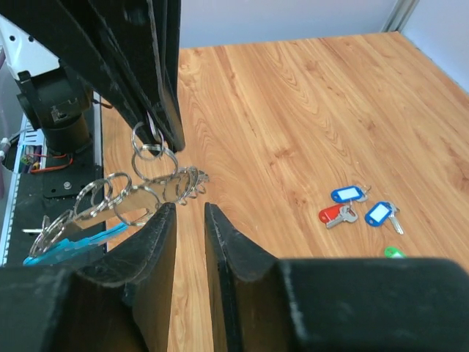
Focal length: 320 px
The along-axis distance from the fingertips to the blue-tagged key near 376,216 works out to 6.0 inches.
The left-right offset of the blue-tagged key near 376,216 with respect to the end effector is 10.3 inches right.
